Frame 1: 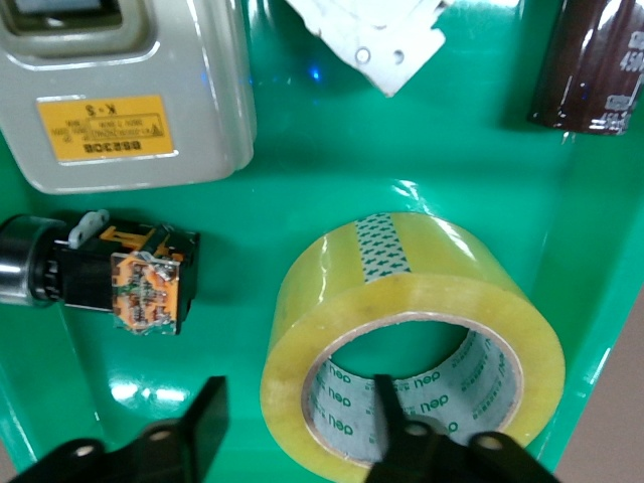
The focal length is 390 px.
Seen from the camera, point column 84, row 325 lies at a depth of 181 millimeters.
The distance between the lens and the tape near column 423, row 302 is 122 millimeters.
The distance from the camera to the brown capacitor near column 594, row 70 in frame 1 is 114 millimeters.
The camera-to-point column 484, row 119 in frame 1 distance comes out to 144 millimeters.
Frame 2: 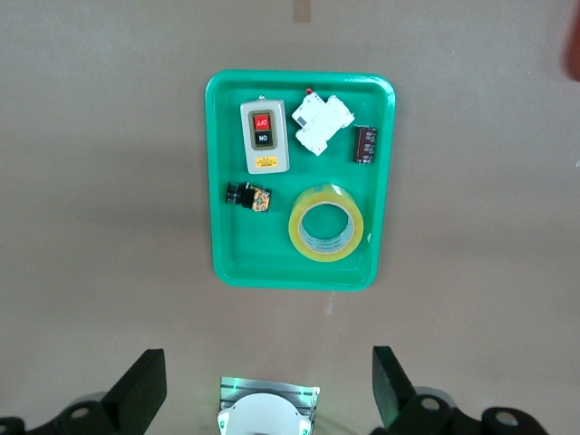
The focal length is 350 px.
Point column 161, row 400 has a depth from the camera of 143 millimeters.
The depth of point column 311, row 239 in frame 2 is 557 millimeters.
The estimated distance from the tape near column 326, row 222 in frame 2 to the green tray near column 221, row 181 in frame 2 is 177 millimeters.
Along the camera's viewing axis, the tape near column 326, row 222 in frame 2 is 568 millimeters out.
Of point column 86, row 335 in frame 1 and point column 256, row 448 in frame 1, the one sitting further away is point column 256, row 448 in frame 1.
